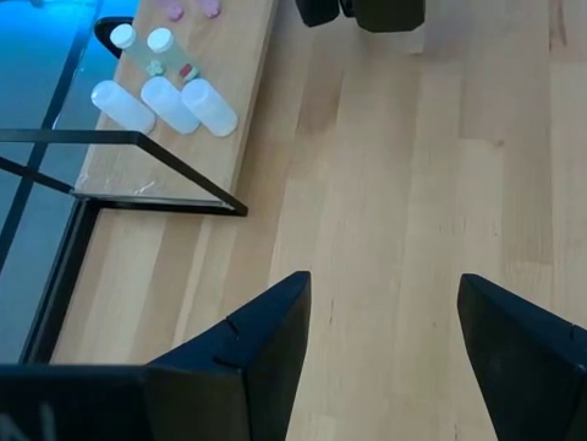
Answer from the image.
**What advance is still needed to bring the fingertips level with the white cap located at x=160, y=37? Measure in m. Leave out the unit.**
0.362

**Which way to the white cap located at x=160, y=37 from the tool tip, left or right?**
left

